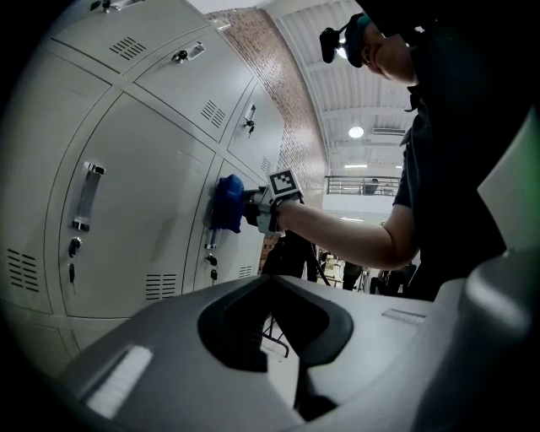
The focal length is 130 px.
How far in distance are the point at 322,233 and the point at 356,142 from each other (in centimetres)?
538.7

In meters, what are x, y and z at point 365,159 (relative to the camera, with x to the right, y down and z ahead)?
(3.803, -2.193, 4.154)

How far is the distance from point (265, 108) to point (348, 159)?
5437 mm

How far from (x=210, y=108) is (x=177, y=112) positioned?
0.10m

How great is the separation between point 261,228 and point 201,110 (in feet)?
1.12

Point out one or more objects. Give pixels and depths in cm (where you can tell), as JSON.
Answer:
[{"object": "door", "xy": [143, 220]}, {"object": "cloth", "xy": [225, 202], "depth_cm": 29.8}]

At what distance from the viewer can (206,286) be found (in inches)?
11.89

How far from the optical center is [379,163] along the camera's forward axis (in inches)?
156.62

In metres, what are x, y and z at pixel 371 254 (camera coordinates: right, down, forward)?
(0.233, 0.092, 0.241)

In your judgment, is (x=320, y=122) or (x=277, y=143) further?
(x=320, y=122)

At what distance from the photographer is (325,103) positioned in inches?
119.91

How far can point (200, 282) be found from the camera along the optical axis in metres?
0.29

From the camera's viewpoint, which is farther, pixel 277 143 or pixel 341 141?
pixel 341 141

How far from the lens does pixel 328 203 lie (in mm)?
4588

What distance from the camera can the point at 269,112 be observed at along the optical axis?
522mm

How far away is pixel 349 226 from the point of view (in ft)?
0.86

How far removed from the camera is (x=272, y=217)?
11.71 inches

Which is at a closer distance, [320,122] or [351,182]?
[320,122]
